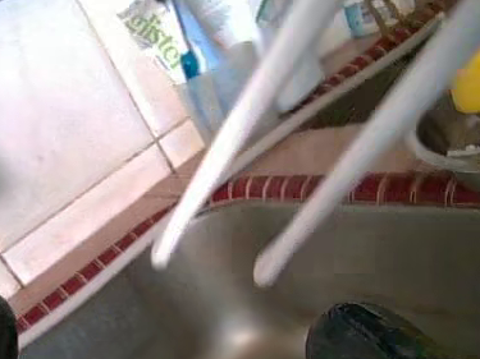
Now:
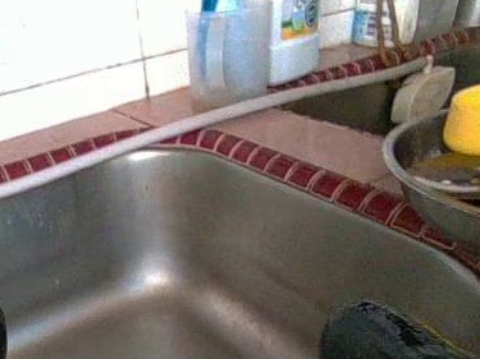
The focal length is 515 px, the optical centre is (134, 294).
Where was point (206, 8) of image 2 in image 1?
[190, 75]
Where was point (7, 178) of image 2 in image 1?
[66, 295]
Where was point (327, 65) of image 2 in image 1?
[335, 70]
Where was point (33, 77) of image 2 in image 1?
[65, 197]
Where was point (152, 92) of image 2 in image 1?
[176, 165]
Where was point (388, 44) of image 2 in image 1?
[390, 22]
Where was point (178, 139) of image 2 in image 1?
[210, 200]
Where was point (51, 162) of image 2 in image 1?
[101, 266]
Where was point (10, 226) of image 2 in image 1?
[85, 339]
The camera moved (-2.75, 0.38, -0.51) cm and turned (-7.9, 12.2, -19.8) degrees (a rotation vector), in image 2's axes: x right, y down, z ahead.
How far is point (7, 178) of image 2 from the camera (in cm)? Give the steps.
Match in image 1: (66, 295)
Lens distortion: small
Without the rotation = (66, 295) rotated by (7.9, -12.2, 19.8) degrees = (-33, 178)
Shift in x = -33 − 7 = -40 px
Pixels from centre = -33 − 134 = -167 px
Depth = (focal length × move right − pixels from centre × move ahead) ÷ shift = (515 × (-2.75) − (-167) × (-0.51)) ÷ (-40) = (-1416.25 − 85.17) ÷ (-40) = -1501.42 ÷ (-40) = 37.5 cm
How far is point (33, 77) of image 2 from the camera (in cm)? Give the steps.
Match in image 1: (65, 197)
Lens distortion: small
Without the rotation = (65, 197) rotated by (7.9, -12.2, 19.8) degrees = (-1, 76)
Shift in x = -1 − 33 = -34 px
Pixels from centre = -1 − 134 = -135 px
Depth = (focal length × move right − pixels from centre × move ahead) ÷ shift = (515 × (-2.75) − (-135) × (-0.51)) ÷ (-34) = (-1416.25 − 68.85) ÷ (-34) = -1485.1 ÷ (-34) = 43.7 cm
